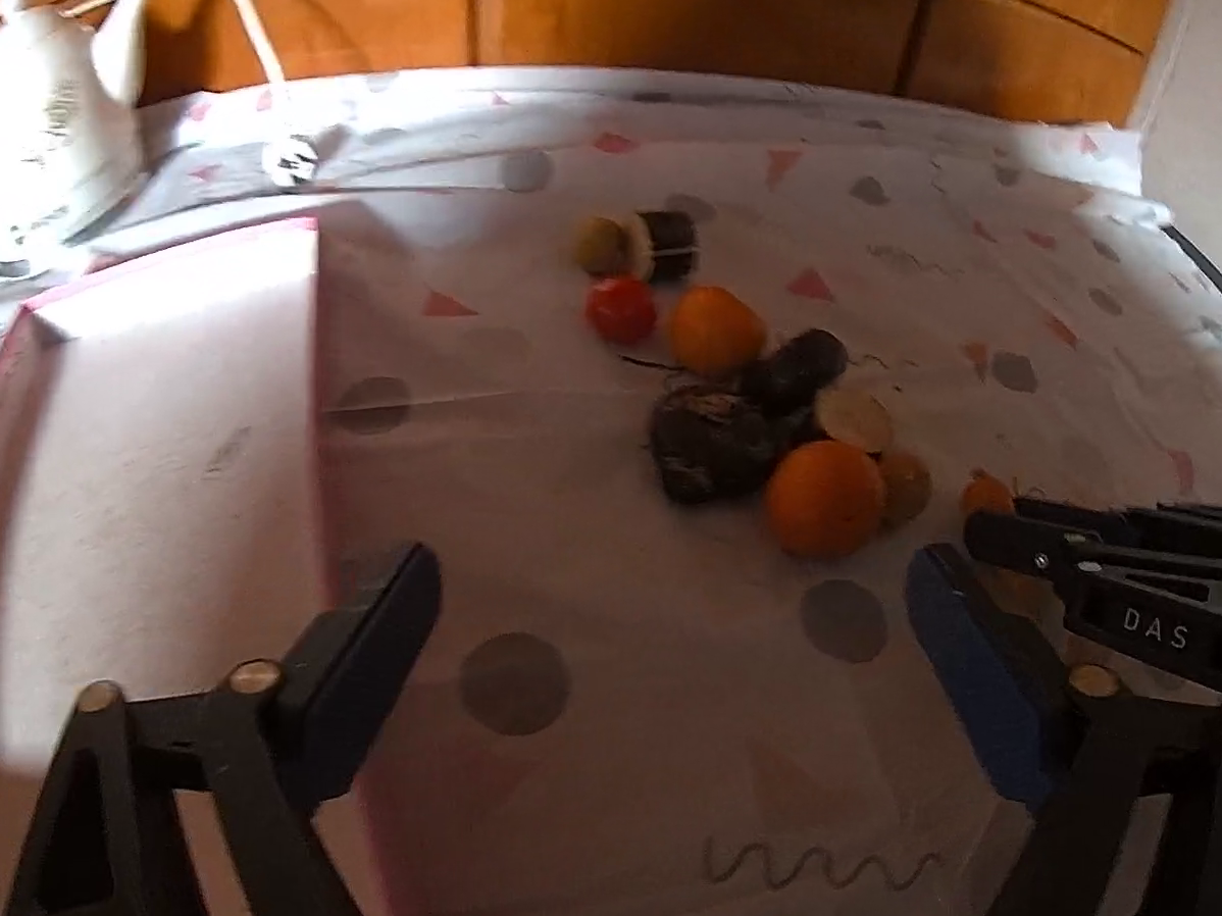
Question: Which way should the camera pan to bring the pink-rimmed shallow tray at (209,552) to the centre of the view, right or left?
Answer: left

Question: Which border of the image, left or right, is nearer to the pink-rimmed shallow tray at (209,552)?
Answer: left

